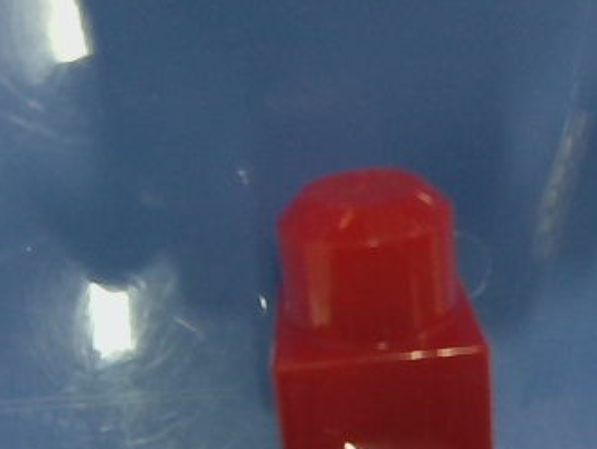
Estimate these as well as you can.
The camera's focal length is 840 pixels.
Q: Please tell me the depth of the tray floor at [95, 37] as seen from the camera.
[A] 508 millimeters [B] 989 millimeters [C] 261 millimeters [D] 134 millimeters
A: D
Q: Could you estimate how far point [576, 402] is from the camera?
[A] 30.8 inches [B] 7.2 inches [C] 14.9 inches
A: B
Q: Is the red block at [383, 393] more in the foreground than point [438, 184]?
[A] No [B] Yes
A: B
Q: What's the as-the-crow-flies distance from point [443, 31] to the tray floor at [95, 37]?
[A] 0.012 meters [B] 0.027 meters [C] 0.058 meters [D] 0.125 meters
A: C
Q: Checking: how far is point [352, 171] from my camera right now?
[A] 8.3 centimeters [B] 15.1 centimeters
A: B
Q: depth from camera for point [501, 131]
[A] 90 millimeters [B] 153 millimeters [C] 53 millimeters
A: B
